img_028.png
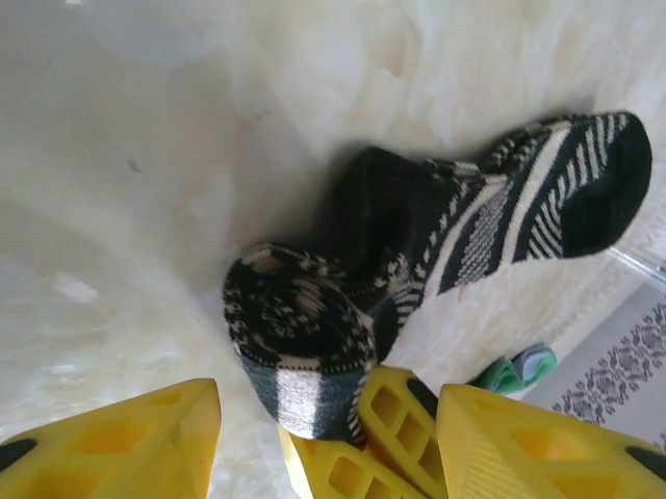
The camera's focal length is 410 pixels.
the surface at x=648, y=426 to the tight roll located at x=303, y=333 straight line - 827 mm
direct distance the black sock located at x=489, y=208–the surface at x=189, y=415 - 122 mm
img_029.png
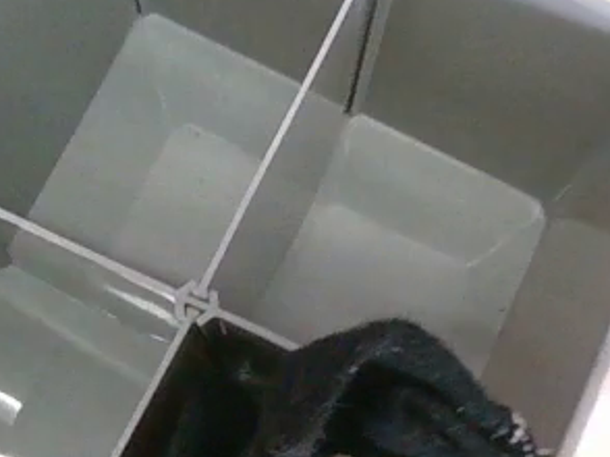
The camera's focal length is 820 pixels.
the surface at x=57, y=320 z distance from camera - 204 mm
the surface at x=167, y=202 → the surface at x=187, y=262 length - 17 mm
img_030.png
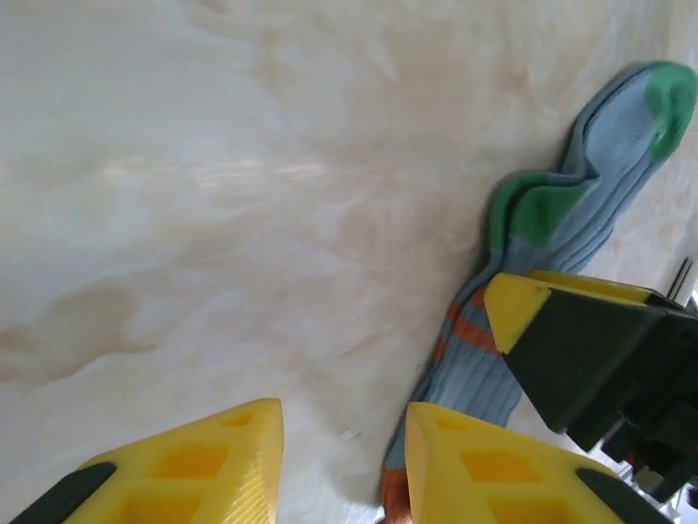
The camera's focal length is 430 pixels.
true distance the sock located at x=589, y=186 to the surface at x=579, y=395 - 128 mm
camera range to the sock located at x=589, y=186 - 236 mm
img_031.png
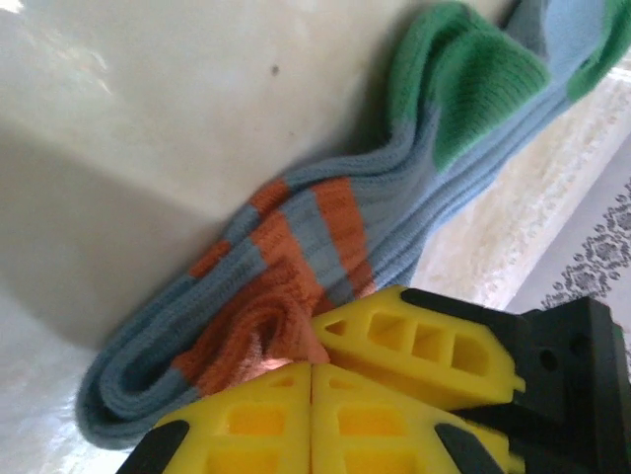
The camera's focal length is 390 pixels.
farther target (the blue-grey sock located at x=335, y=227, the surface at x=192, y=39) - The blue-grey sock located at x=335, y=227
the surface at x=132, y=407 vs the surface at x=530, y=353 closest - The surface at x=132, y=407
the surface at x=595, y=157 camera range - 474 mm
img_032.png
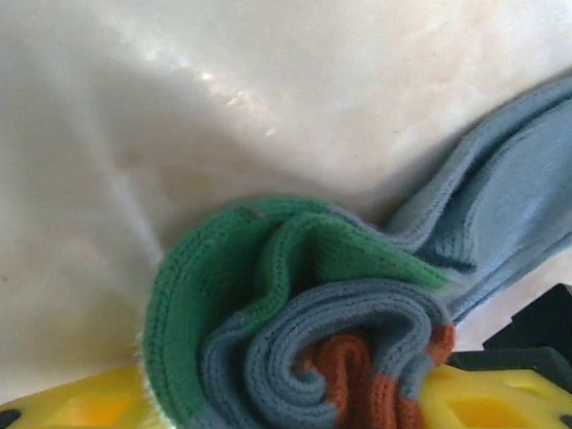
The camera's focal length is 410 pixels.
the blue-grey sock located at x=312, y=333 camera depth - 69 mm
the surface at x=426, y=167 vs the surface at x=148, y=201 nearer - The surface at x=148, y=201
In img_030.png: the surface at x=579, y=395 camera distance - 162 mm
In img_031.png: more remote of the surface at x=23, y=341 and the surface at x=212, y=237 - The surface at x=212, y=237
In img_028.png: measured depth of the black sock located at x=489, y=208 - 149 mm
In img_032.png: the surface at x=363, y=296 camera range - 74 mm
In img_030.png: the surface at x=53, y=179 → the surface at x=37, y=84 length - 25 mm
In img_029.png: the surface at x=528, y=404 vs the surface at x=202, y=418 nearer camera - The surface at x=202, y=418
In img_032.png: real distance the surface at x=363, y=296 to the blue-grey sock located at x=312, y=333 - 12 mm
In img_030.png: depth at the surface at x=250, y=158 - 147 mm
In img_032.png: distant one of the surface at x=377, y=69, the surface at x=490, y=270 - The surface at x=490, y=270
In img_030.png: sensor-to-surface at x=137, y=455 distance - 66 mm
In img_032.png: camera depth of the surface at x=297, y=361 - 69 mm
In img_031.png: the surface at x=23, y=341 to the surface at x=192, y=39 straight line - 61 mm
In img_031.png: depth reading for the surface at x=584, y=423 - 100 mm
